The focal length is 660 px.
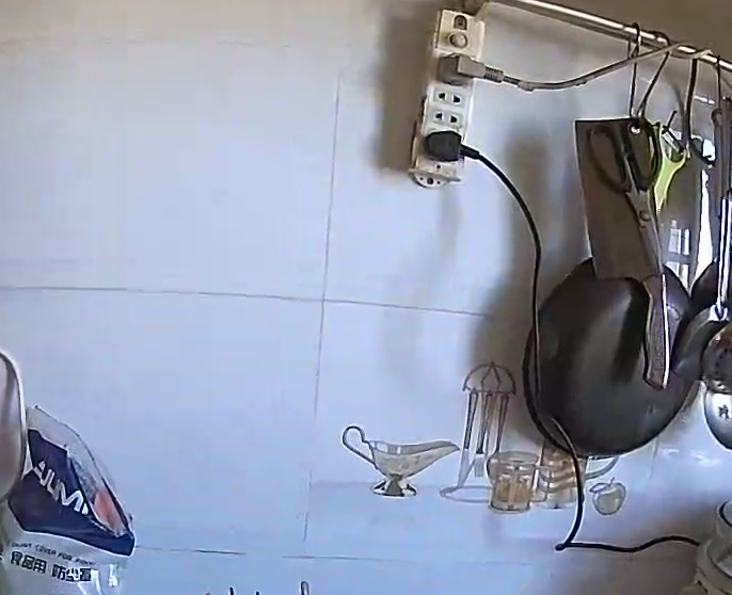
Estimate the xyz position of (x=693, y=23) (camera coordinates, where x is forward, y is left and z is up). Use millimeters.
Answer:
(651, -379, 334)

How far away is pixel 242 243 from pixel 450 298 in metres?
0.234

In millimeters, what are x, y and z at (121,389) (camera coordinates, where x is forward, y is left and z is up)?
(675, 266, -95)

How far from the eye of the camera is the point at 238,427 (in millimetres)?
697

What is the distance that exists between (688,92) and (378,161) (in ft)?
1.410

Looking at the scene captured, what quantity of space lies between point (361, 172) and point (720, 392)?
50.5cm

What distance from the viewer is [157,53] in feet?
2.198

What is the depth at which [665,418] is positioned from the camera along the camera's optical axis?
0.719 meters

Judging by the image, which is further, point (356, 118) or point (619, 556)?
point (619, 556)

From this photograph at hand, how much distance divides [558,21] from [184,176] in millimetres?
476

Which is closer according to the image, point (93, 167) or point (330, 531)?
point (93, 167)

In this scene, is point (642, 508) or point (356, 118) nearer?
point (356, 118)

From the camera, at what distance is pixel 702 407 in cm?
78.7

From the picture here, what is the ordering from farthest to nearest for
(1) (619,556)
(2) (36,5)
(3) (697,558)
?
(1) (619,556) → (3) (697,558) → (2) (36,5)

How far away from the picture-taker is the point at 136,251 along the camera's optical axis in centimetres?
67.5

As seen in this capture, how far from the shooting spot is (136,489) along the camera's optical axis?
26.77 inches

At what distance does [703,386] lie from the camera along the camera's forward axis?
0.782 meters

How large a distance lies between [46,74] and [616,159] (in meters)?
0.628

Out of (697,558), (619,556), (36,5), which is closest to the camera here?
(36,5)

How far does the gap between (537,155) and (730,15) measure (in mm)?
293

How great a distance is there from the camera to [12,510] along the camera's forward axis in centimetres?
59.2

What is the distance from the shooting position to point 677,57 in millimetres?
688

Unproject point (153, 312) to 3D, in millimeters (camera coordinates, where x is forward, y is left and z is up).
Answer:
(679, 227, -12)
